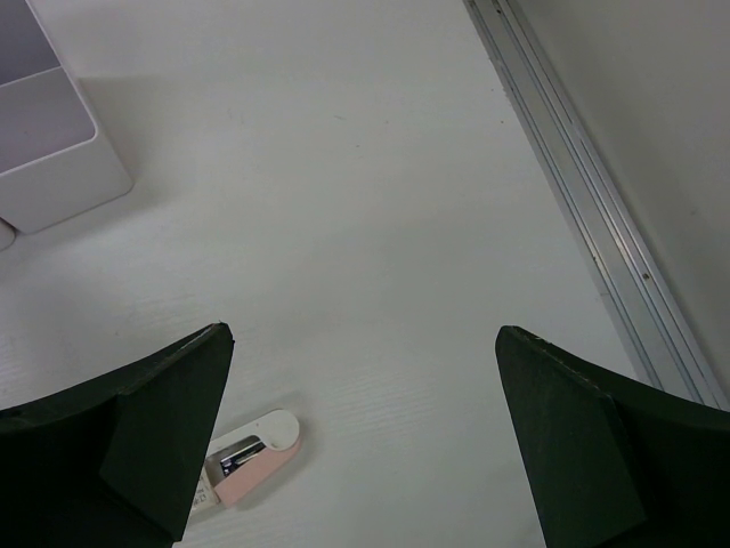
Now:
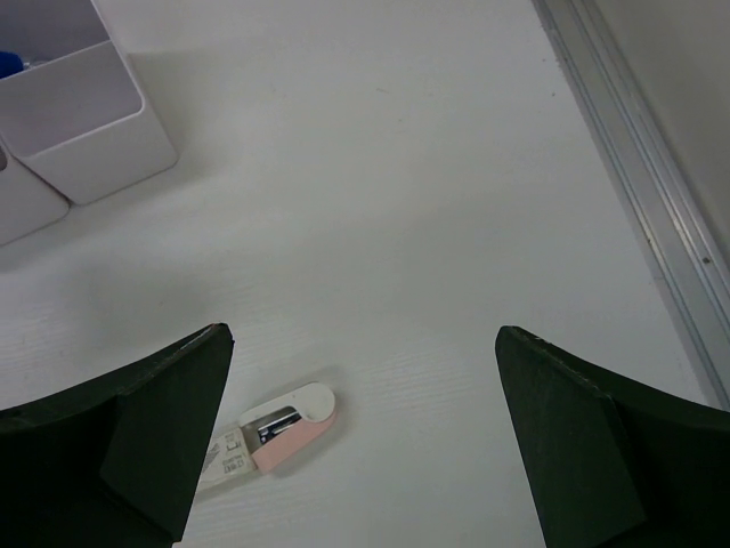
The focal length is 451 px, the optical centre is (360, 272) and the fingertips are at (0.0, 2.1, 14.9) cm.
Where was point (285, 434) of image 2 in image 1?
[249, 464]
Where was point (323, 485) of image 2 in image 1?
[289, 515]
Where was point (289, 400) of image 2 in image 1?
[252, 429]
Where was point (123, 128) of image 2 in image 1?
[74, 155]
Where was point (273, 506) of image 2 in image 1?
[237, 540]
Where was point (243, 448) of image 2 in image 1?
[205, 481]
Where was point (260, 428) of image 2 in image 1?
[223, 460]
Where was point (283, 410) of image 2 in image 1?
[247, 440]
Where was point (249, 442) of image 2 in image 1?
[211, 475]
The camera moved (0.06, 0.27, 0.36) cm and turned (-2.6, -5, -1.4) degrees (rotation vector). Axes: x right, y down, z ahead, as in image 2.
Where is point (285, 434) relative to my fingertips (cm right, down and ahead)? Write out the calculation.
Same point in image 1: (249, 464)
Lens distortion: small
Without the rotation = (249, 464) rotated by (2.6, 5, 1.4) degrees = (287, 435)
Disparity in x = 287 - 285 = 2 px, too small to triangulate
Depth ≈ 28.9 cm
Right of the camera = (x - centre x) × depth / focal length = (285 - 360) × 28.9 / 451 = -4.8 cm
Down from the camera = (y - centre y) × depth / focal length = (434 - 272) × 28.9 / 451 = 10.4 cm
From the fingertips = (right, down, depth) - fingertips = (-4.8, 10.4, 28.9) - (0.0, 2.1, 14.9) = (-4.8, 8.3, 14.0) cm
Between the fingers? no
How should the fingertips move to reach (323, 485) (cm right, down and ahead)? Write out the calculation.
Same point in image 1: (289, 515)
Lens distortion: small
Without the rotation = (289, 515) rotated by (2.6, 5, 1.4) degrees = (325, 486)
Disparity in x = 325 - 323 = 2 px, too small to triangulate
Depth ≈ 30.0 cm
Right of the camera = (x - centre x) × depth / focal length = (323 - 360) × 30.0 / 451 = -2.5 cm
Down from the camera = (y - centre y) × depth / focal length = (485 - 272) × 30.0 / 451 = 14.2 cm
From the fingertips = (right, down, depth) - fingertips = (-2.5, 14.2, 30.0) - (0.0, 2.1, 14.9) = (-2.5, 12.1, 15.1) cm
Between the fingers? no
